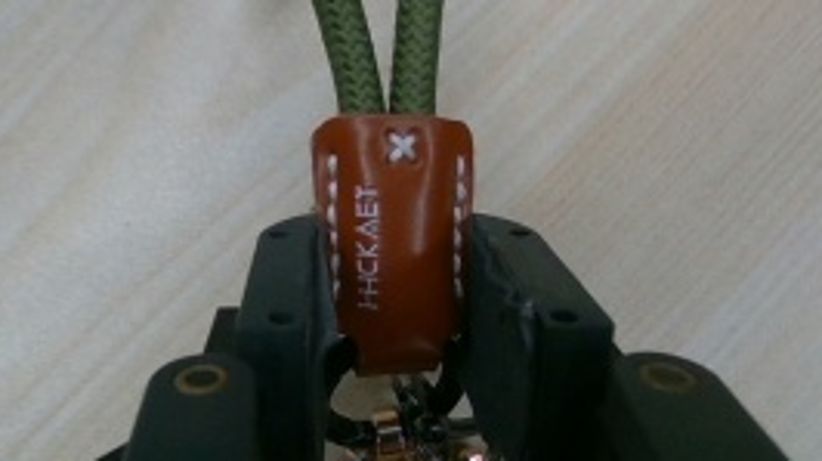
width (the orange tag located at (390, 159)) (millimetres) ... 19
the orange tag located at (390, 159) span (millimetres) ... 35
